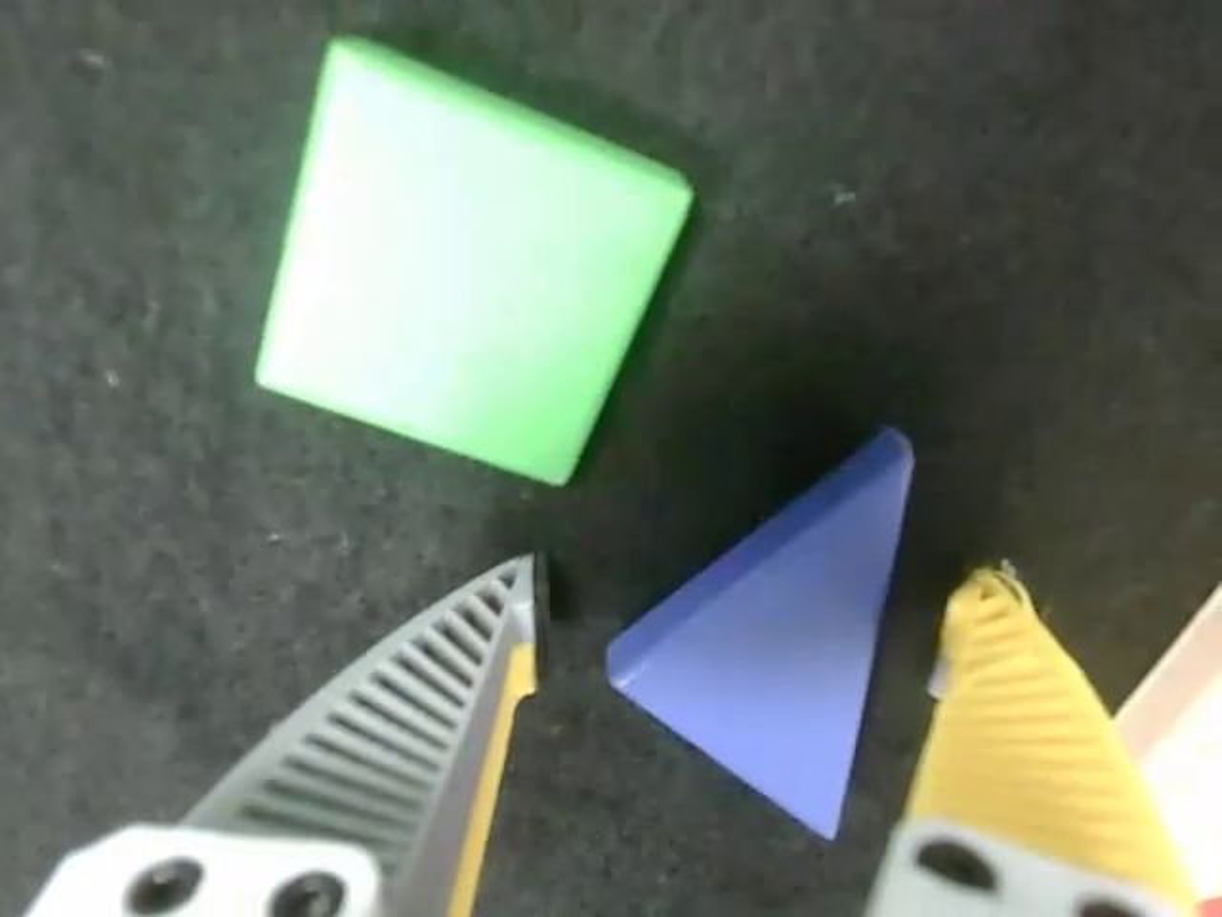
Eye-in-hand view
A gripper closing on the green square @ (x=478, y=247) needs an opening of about 0.03m.
